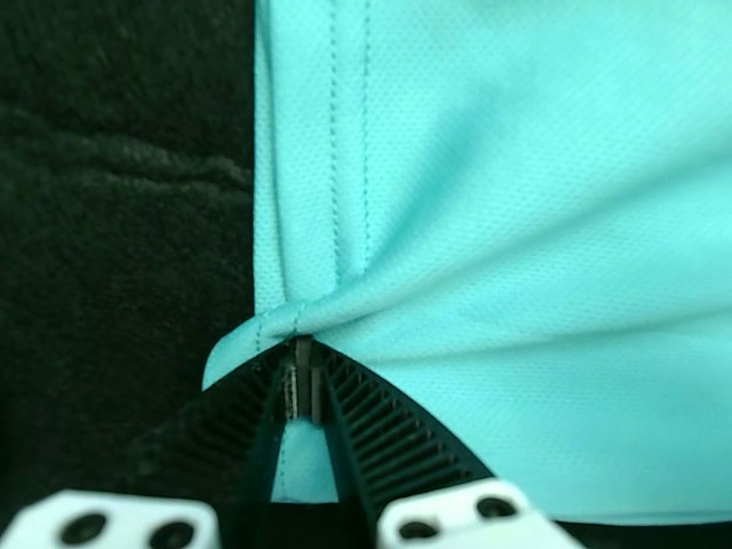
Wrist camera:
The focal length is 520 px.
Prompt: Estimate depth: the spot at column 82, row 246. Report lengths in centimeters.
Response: Close to 13.3 cm.

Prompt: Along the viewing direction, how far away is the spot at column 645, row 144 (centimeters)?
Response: Approximately 11.6 cm.

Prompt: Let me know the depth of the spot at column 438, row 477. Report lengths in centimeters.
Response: Roughly 8.7 cm.

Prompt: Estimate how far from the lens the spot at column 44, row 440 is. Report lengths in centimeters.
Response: The spot at column 44, row 440 sits about 14.6 cm away.

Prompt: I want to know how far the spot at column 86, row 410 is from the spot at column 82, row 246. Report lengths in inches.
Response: Somewhere around 1.8 in.

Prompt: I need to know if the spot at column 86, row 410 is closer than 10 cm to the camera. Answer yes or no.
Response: No.

